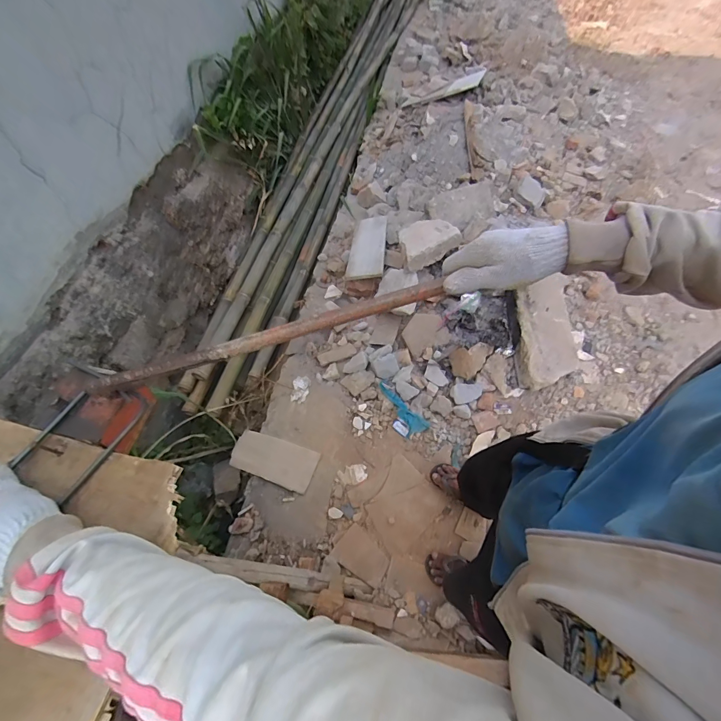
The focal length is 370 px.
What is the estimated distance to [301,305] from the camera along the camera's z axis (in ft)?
6.26

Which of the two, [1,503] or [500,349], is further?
[500,349]

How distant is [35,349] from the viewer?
1.27 m

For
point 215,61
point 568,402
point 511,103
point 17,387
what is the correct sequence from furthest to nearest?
1. point 511,103
2. point 215,61
3. point 568,402
4. point 17,387

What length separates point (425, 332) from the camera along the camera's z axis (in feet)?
5.36

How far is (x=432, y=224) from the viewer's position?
5.462ft

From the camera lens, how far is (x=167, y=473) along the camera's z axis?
430 millimetres

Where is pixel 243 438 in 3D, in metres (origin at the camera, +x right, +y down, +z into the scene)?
(-0.474, 0.317, 1.495)

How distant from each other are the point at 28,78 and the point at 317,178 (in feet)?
5.24

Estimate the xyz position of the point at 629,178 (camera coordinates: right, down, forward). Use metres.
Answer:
(1.527, -1.032, 2.099)

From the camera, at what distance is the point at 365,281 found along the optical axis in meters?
1.71

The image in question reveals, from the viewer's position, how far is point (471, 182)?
189.2 centimetres

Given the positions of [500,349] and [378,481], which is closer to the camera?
[378,481]

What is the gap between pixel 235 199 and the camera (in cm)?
219.1

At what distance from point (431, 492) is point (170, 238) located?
1.59 m

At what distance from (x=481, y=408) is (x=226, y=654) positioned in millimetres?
1392

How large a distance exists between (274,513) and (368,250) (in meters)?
1.21

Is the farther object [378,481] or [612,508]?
[378,481]

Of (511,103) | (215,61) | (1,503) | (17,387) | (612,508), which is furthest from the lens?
(511,103)

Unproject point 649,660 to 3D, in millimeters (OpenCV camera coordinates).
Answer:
(120, 124, 153)

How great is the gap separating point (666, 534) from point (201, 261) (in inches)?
85.03

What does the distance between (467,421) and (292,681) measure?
1.35m

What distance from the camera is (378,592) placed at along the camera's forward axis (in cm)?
119.7
